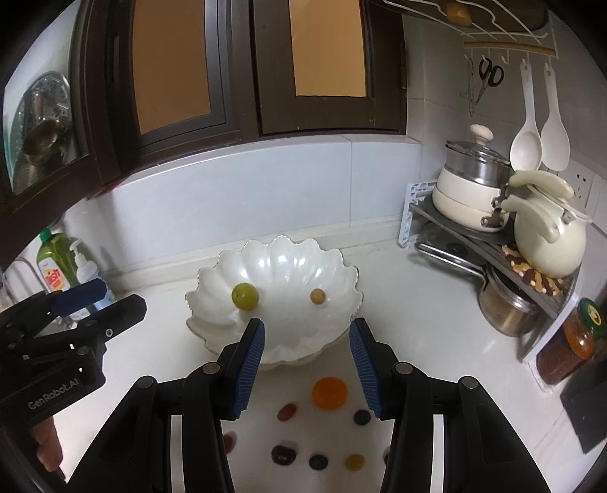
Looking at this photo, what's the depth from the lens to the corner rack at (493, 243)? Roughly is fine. Approximately 31 cm.
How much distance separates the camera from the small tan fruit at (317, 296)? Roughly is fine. Approximately 40 cm.
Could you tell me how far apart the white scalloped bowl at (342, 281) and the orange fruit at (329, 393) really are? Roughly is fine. Approximately 19 cm.
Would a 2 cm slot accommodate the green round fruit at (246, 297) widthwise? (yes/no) No.
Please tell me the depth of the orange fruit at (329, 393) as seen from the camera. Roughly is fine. Approximately 26 cm.
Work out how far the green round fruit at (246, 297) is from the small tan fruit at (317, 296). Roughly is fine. Approximately 12 cm.
